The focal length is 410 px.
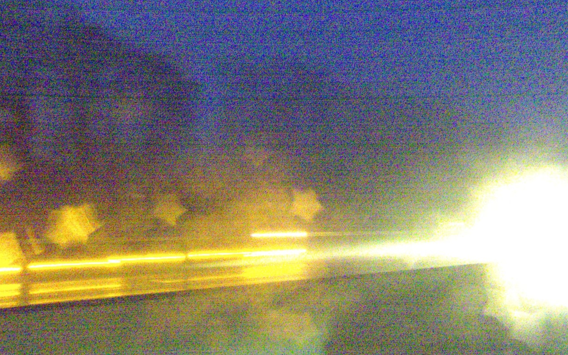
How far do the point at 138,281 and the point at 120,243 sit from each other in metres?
1.39

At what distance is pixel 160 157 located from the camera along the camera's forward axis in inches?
1534

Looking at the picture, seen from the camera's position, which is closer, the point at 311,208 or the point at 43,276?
the point at 43,276

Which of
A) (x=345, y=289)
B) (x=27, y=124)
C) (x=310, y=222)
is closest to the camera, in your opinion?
(x=345, y=289)

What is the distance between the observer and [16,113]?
4215 centimetres

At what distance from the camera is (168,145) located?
3860 cm

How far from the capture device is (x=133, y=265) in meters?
14.0

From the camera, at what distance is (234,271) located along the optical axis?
15960mm

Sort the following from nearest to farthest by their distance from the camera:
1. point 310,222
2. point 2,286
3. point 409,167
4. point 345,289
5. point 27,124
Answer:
1. point 345,289
2. point 2,286
3. point 310,222
4. point 27,124
5. point 409,167

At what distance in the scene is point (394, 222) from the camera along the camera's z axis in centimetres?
4609

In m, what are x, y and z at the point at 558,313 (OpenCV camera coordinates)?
(3.21, 1.53, 4.85)

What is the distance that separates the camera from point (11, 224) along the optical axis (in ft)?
39.7

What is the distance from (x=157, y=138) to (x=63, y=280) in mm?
27004

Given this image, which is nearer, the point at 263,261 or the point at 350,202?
the point at 263,261

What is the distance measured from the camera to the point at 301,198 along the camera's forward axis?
1681 inches

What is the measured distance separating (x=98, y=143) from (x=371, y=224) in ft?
91.3

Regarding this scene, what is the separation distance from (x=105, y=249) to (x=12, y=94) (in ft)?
122

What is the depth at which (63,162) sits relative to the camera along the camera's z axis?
3516 centimetres

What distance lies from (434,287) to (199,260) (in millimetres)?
12399

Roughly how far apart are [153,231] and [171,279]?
1792mm

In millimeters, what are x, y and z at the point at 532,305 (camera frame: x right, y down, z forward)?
(2803, 1394, 4665)

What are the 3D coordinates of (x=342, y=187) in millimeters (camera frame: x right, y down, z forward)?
(6627, 1143, 46973)

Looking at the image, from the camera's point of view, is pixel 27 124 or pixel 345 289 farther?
pixel 27 124
